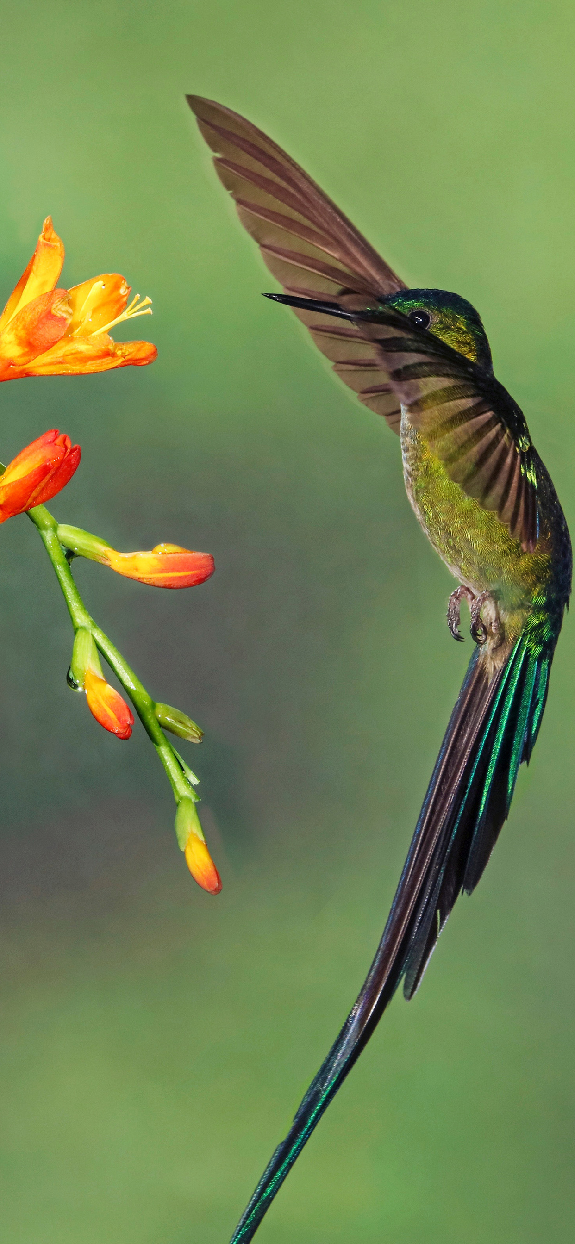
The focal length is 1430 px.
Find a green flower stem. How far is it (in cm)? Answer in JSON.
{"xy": [109, 652], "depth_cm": 23.0}
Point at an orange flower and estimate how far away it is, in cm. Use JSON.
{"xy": [142, 562], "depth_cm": 23.5}
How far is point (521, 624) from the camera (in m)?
0.278
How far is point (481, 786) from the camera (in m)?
0.251
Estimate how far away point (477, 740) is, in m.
0.254
